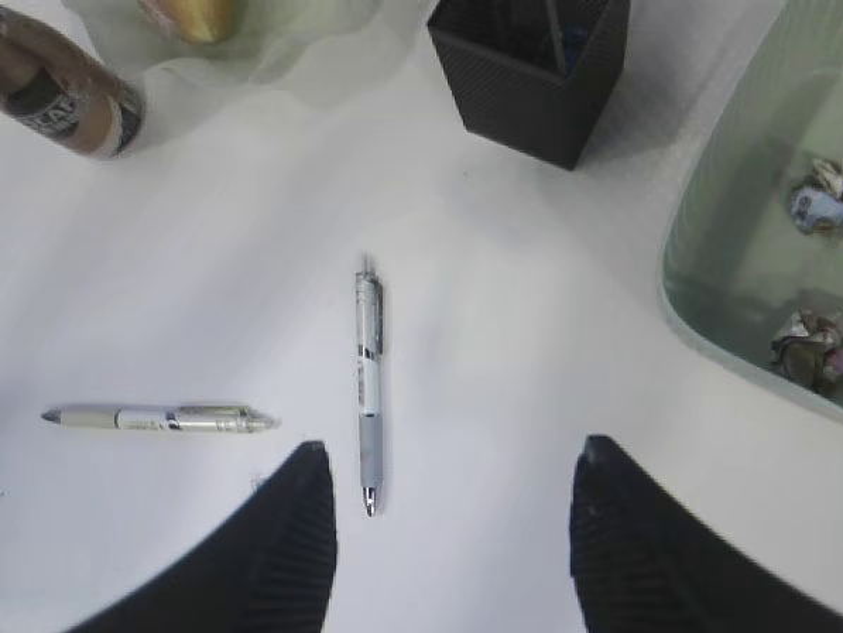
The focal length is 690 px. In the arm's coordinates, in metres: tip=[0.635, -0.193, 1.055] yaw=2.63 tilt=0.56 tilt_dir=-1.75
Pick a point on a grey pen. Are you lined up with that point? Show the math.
Grey pen: at (369, 290)
Spot straight below the gripper: (536, 402)
Error right in the image ≈ -0.096 m
Error up in the image ≈ 0.067 m
Image right, in the arm's axes = (cos(yaw), sin(yaw)) = (cos(2.63), sin(2.63)) = (-0.872, 0.490)
Image up, in the arm's axes = (-sin(yaw), cos(yaw)) = (-0.490, -0.872)
Move = error right * image right + error up * image up = -0.096 * (-0.872, 0.490) + 0.067 * (-0.490, -0.872) = (0.051, -0.105) m
Target = tip + move = (0.635, -0.193) + (0.051, -0.105) = (0.686, -0.298) m
Length of the move = sqrt(0.051^2 + (-0.105)^2) = 0.117 m
Lined up (within 0.02 m)? 0.117 >= 0.02, so no
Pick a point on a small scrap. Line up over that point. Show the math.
Small scrap: at (829, 201)
Spot straight below the gripper: (536, 402)
Error right in the image ≈ 0.153 m
Error up in the image ≈ 0.104 m
Image right, in the arm's axes = (cos(yaw), sin(yaw)) = (cos(2.63), sin(2.63)) = (-0.872, 0.490)
Image up, in the arm's axes = (-sin(yaw), cos(yaw)) = (-0.490, -0.872)
Move = error right * image right + error up * image up = 0.153 * (-0.872, 0.490) + 0.104 * (-0.490, -0.872) = (-0.184, -0.016) m
Target = tip + move = (0.635, -0.193) + (-0.184, -0.016) = (0.451, -0.209) m
Length of the move = sqrt((-0.184)^2 + (-0.016)^2) = 0.185 m
Lined up before the move (within 0.02 m)? 0.185 >= 0.02, so no
